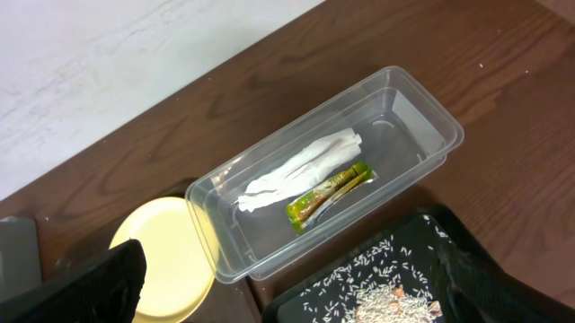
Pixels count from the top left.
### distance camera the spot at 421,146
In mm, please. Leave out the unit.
408

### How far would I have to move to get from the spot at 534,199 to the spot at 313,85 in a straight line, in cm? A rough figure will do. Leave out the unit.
35

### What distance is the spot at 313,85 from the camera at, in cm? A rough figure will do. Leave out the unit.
50

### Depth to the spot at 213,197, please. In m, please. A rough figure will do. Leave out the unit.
0.41

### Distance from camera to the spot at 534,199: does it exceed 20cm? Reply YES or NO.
YES.

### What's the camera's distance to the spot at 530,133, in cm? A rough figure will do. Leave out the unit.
40

